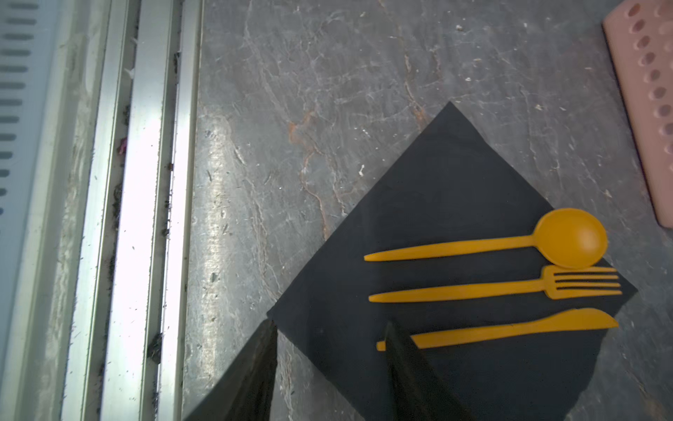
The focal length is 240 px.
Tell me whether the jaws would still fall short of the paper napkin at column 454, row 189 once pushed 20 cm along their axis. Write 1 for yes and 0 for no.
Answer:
0
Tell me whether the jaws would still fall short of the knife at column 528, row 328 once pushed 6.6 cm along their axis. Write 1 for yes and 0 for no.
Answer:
0
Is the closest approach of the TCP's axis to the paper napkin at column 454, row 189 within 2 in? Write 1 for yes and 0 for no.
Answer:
0
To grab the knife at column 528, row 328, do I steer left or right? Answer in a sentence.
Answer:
To reach the knife at column 528, row 328, the hand has to go right.
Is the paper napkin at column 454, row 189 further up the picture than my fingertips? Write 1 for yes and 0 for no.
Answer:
1.
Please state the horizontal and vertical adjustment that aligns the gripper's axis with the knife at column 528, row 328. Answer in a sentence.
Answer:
Aligning the claw with the knife at column 528, row 328 in the end effector's frame takes 14.4 cm right and 6.4 cm down.
